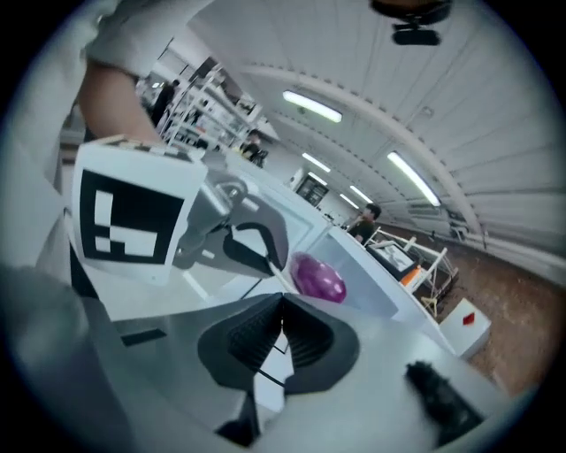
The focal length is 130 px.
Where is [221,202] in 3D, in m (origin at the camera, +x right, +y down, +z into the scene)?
(-0.043, -0.016, 0.084)

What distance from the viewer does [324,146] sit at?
3.221m

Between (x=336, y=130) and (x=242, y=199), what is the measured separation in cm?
321.3

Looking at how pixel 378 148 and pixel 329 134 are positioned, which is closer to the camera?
pixel 378 148

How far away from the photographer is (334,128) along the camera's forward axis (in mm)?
2366

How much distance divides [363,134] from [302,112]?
1.452m

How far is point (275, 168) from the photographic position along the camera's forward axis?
415.6 cm

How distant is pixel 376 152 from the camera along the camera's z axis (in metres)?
2.133

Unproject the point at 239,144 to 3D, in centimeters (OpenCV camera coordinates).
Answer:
(-124.6, -218.3, 319.9)

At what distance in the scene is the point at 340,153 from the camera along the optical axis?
9.952 ft

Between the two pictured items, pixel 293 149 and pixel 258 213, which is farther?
pixel 293 149

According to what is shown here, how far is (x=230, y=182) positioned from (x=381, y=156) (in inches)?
120.72

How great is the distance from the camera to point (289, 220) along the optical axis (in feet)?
1.196

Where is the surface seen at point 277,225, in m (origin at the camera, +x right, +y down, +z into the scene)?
(-0.008, 0.000, 0.127)

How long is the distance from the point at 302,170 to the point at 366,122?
2478 millimetres

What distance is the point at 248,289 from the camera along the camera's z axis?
1.052 ft

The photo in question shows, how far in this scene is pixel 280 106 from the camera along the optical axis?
267.2cm

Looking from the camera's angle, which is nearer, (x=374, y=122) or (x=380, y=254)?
(x=380, y=254)

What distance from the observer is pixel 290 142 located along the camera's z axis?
160.47 inches

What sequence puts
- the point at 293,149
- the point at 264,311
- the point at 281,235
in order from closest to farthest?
1. the point at 264,311
2. the point at 281,235
3. the point at 293,149

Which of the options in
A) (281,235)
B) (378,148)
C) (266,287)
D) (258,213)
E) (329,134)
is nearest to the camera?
(258,213)

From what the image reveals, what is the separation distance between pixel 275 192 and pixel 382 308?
0.344 m

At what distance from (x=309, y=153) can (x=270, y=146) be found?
1.373 metres
